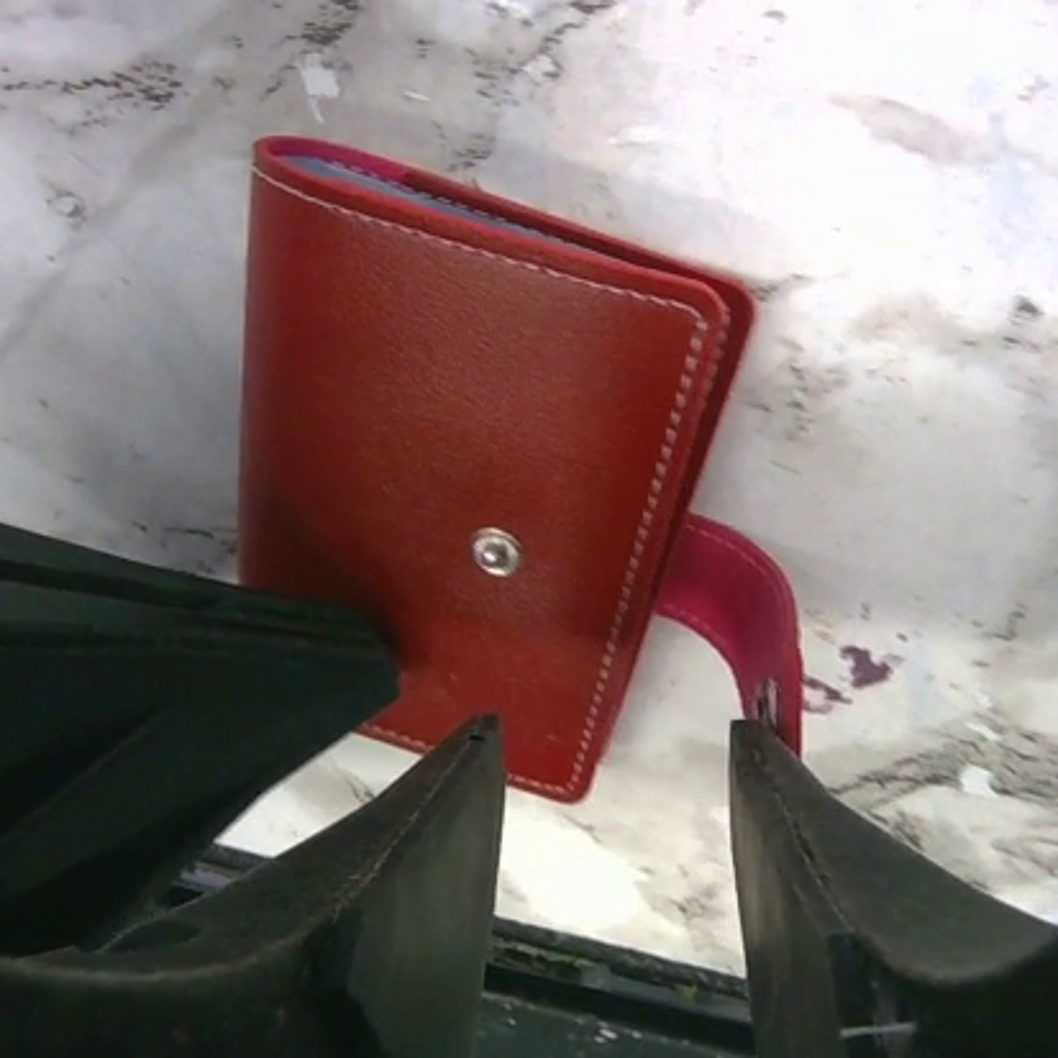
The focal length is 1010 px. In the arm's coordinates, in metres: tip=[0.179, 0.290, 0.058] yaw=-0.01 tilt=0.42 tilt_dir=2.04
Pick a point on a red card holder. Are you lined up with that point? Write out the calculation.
Red card holder: at (488, 382)
Where the gripper would land: (667, 614)
Offset right in the image ~ -0.022 m
Offset up in the image ~ 0.047 m
Image right, in the arm's axes = (cos(yaw), sin(yaw)) = (cos(-0.01), sin(-0.01)) = (1.000, -0.010)
Image up, in the arm's axes = (-sin(yaw), cos(yaw)) = (0.010, 1.000)
Move = offset right * image right + offset up * image up = -0.022 * (1.000, -0.010) + 0.047 * (0.010, 1.000) = (-0.022, 0.047) m
Goal = tip + move = (0.179, 0.290) + (-0.022, 0.047) = (0.157, 0.337) m
Distance to move = sqrt((-0.022)**2 + 0.047**2) = 0.052 m
Lined up (within 0.02 m)? 0.052 >= 0.02, so no
